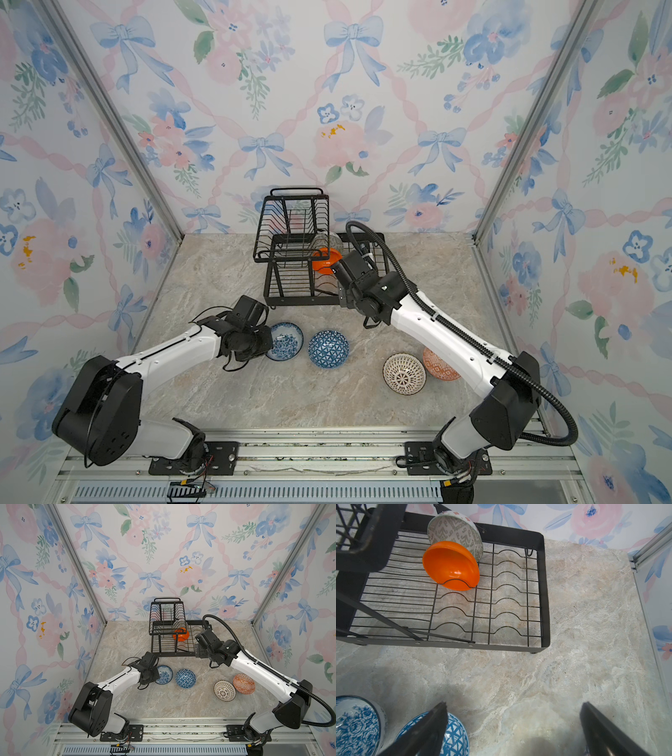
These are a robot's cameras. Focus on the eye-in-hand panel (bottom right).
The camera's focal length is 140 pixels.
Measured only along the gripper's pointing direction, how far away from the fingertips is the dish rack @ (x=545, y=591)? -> 27.0 centimetres more.
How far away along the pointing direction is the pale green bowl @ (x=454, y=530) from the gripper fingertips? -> 28.3 centimetres more.
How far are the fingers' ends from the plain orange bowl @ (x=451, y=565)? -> 32.3 centimetres from the fingertips.
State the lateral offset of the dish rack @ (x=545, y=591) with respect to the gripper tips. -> Maybe 7.6 centimetres right.
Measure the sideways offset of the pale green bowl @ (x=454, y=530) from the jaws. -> 11.8 centimetres left, more or less.
